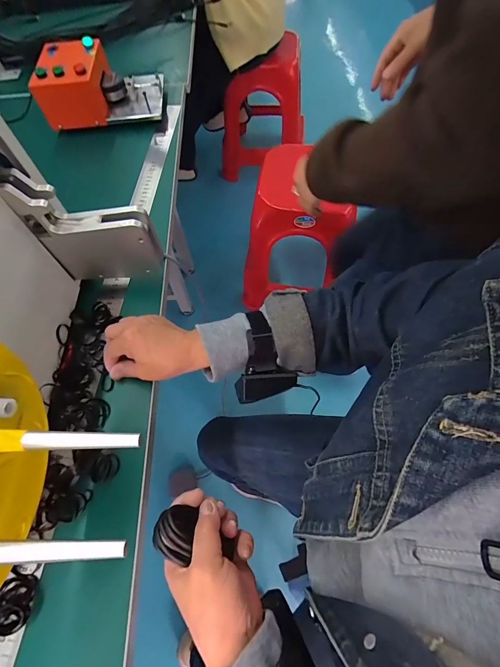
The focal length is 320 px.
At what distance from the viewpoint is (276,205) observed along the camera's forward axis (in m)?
0.920

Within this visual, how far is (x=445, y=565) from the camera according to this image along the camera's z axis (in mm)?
188

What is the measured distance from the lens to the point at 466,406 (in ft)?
0.530

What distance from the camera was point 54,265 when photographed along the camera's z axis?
390 millimetres

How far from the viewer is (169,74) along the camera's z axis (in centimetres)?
72.6

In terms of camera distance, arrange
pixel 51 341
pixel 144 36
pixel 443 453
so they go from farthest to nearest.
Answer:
pixel 144 36 → pixel 51 341 → pixel 443 453

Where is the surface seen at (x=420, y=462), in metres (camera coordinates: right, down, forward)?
(0.087, 0.066, 0.163)

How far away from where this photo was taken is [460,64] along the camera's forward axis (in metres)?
0.195

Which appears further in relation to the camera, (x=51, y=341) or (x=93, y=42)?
(x=93, y=42)

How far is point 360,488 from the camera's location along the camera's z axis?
0.726ft

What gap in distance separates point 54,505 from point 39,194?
1.031ft

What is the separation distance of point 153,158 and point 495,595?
695mm

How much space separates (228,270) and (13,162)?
109.6cm

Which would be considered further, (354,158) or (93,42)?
(93,42)

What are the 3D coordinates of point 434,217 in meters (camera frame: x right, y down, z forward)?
(0.176, -0.111, 0.305)

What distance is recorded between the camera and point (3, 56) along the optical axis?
74.7 centimetres

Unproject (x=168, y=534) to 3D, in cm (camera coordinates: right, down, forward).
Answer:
(-6.4, 15.8, 25.2)

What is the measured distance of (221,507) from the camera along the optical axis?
0.939ft

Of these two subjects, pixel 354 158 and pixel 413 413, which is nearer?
pixel 413 413

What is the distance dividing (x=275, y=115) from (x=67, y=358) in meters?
1.892

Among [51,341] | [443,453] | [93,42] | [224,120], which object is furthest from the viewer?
[224,120]

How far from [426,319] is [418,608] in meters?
0.180

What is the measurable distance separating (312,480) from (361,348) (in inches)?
5.35
